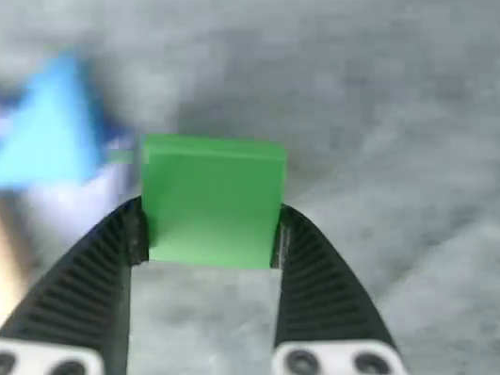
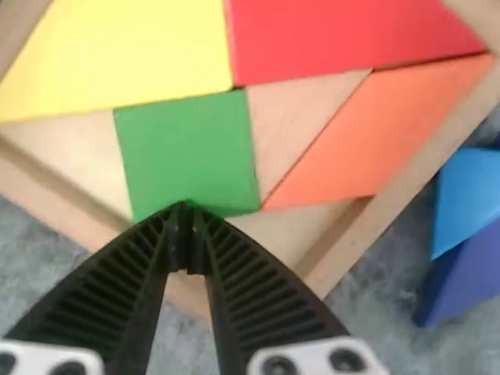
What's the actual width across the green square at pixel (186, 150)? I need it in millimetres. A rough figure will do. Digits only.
36
